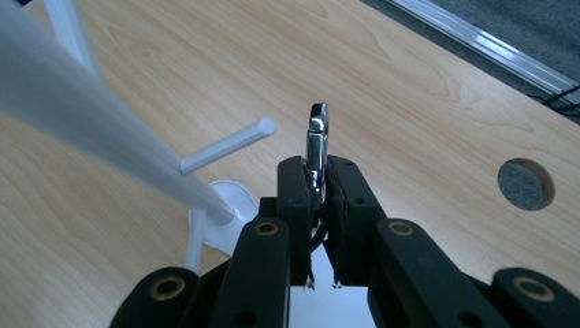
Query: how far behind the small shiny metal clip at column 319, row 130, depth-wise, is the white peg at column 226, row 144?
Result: 2.5 centimeters
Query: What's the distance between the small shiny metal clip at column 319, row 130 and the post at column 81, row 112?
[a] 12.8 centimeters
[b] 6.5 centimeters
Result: [b] 6.5 centimeters
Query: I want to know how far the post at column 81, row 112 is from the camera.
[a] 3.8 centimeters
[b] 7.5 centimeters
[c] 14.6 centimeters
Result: [b] 7.5 centimeters
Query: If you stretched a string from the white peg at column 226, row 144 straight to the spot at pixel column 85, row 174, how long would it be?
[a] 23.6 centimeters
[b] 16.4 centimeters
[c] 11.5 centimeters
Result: [a] 23.6 centimeters
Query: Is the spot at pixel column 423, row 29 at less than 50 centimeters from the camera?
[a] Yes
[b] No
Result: [b] No
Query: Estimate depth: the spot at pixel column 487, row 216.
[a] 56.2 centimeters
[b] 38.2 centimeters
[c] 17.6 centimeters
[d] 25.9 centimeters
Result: [d] 25.9 centimeters
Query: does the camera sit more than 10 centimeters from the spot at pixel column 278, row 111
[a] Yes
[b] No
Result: [a] Yes
